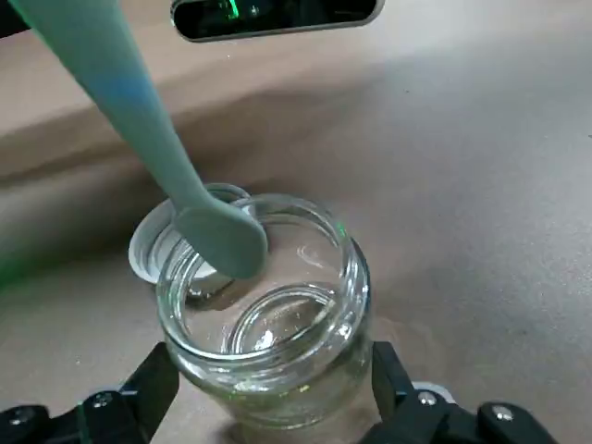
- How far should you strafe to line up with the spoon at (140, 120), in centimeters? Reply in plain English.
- Taken left-right from the claw, the spoon at (140, 120) is located 4.1 cm left.
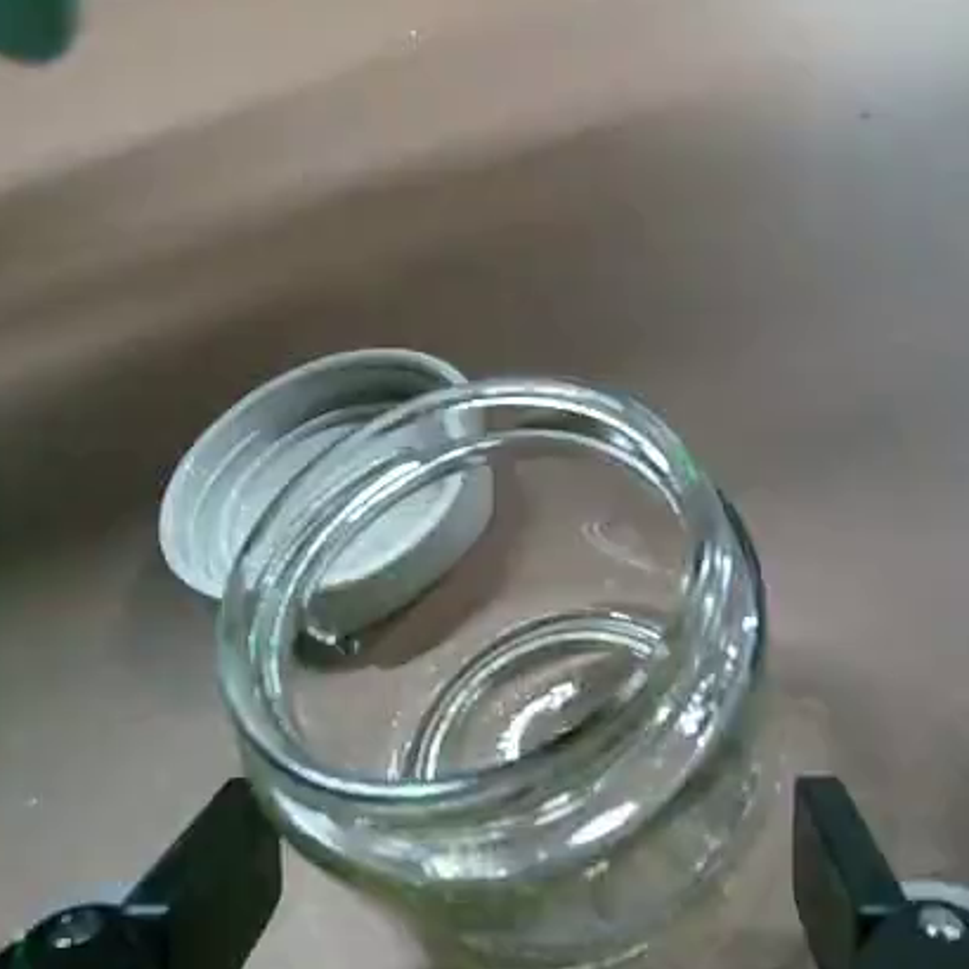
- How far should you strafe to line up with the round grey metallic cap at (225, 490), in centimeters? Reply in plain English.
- Taken left-right from the claw, the round grey metallic cap at (225, 490) is located 9.1 cm left.
